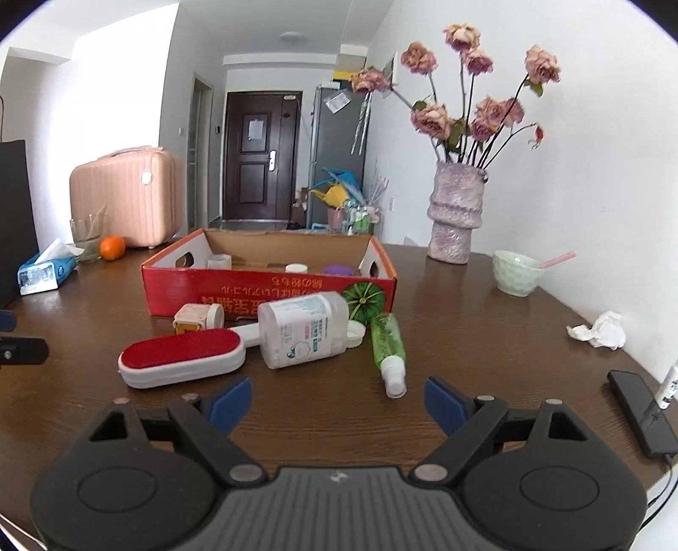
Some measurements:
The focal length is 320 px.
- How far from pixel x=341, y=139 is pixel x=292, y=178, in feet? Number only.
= 6.1
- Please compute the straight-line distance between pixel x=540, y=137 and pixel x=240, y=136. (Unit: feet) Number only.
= 15.5
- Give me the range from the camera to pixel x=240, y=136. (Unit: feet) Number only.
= 13.6
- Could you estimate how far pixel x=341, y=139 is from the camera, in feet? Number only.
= 9.4
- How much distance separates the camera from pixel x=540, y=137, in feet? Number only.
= 1.6
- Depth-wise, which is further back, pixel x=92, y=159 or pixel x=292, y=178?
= pixel x=292, y=178
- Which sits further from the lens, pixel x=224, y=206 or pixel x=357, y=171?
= pixel x=224, y=206
